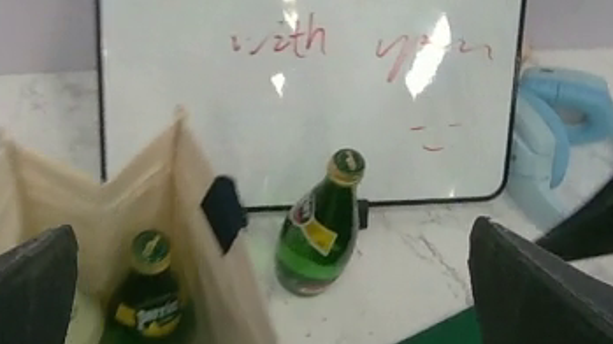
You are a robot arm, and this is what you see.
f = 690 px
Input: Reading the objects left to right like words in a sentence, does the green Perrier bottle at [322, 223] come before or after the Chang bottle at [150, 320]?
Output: after
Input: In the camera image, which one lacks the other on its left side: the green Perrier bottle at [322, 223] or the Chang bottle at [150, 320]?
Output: the Chang bottle
